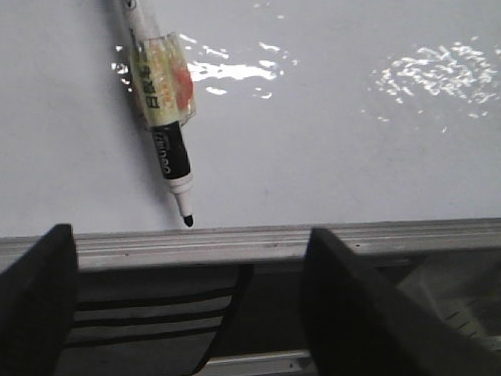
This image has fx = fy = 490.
**Question:** How far do the arm's fingertips sit from the black marker?
**Answer:** 4.7 in.

